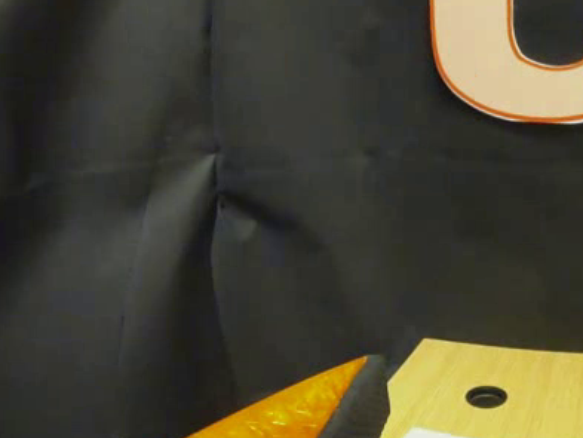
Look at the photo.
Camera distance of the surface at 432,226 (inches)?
Looks like 25.2 inches.
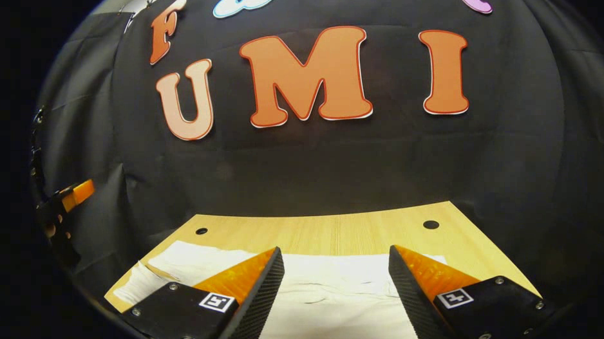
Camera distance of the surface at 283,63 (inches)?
Looks like 21.5 inches.
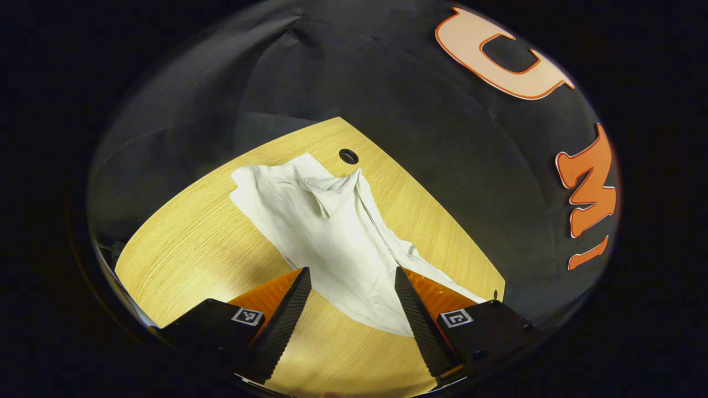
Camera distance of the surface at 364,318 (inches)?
Looks like 9.6 inches.
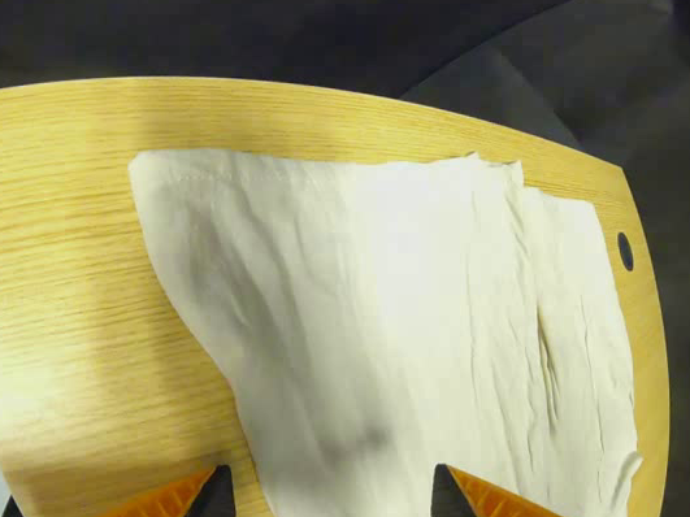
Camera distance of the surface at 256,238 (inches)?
Looks like 7.2 inches.
